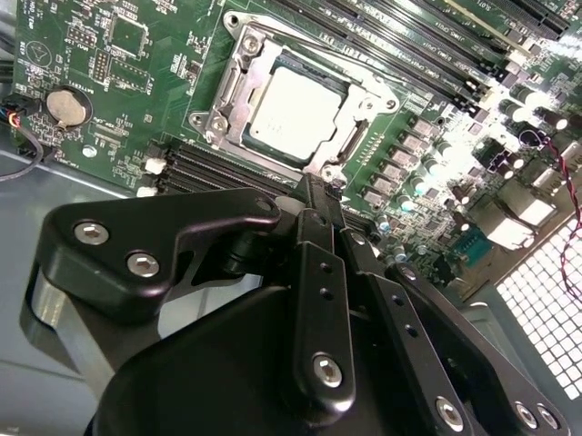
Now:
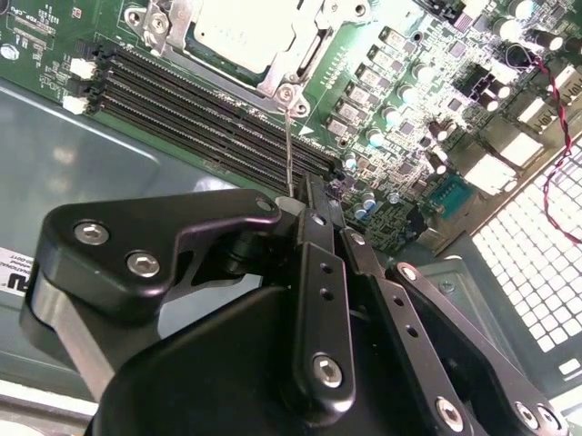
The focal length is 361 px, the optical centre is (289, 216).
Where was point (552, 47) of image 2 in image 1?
[558, 127]
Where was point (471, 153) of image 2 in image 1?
[490, 211]
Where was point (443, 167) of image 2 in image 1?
[466, 225]
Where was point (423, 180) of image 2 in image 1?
[447, 233]
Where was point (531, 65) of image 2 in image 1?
[541, 144]
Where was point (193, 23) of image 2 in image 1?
[249, 123]
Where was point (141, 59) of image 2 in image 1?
[201, 150]
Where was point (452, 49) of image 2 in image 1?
[471, 129]
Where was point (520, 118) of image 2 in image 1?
[534, 184]
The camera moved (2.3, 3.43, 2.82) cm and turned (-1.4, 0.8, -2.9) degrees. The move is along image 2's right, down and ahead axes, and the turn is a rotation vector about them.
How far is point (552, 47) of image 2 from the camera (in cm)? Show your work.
Match in image 1: (558, 127)
Lens distortion: small
With the camera's turn undone = (558, 127) rotated by (1.4, -0.8, 2.9) degrees = (556, 132)
Parallax in y = 132 - 47 = 85 px
Pixels from centre = 132 - 216 = -84 px
Depth = (focal length * move down - pixels from centre * move ahead) / parallax = (361 * 3.43 - (-84) * 2.82) / 85 = (1238.23 - (-236.88)) / 85 = 1475.11 / 85 = 17.4 cm
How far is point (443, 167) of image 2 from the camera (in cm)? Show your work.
Match in image 1: (466, 225)
Lens distortion: small
With the camera's turn undone = (466, 225) rotated by (1.4, -0.8, 2.9) degrees = (459, 225)
Parallax in y = 225 - 167 = 58 px
Pixels from centre = 225 - 216 = 9 px
Depth = (focal length * move down - pixels from centre * move ahead) / parallax = (361 * 3.43 - 9 * 2.82) / 58 = (1238.23 - 25.38) / 58 = 1212.85 / 58 = 20.9 cm
